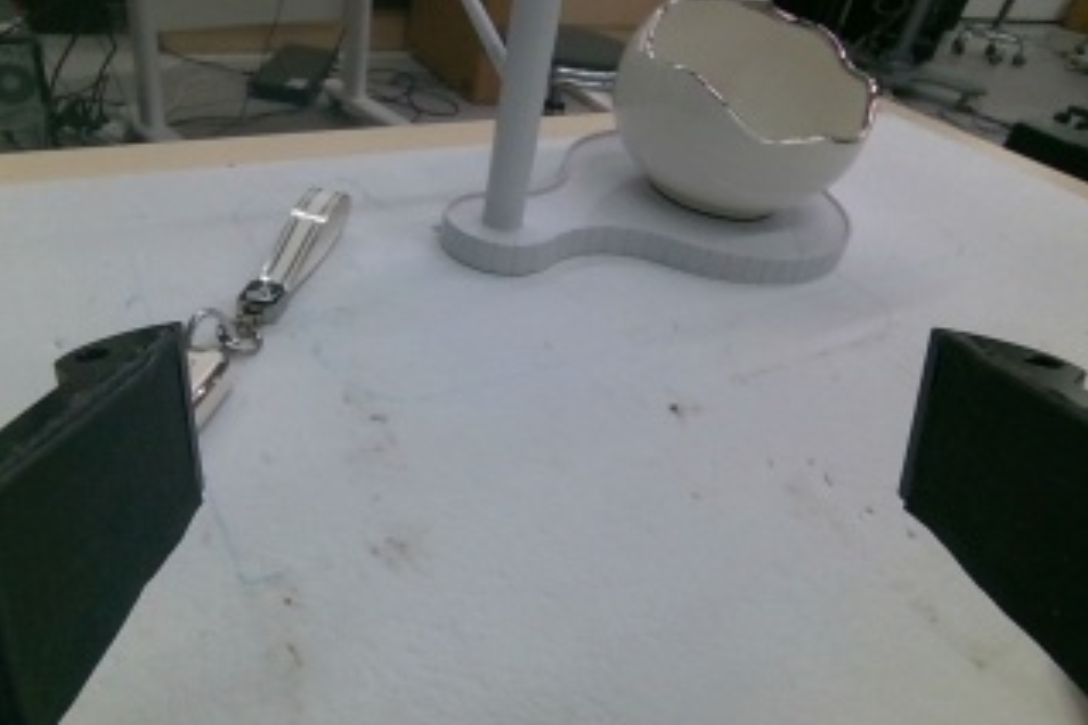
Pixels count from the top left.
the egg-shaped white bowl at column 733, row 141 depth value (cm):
35.4
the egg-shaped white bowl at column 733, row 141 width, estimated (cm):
12.7
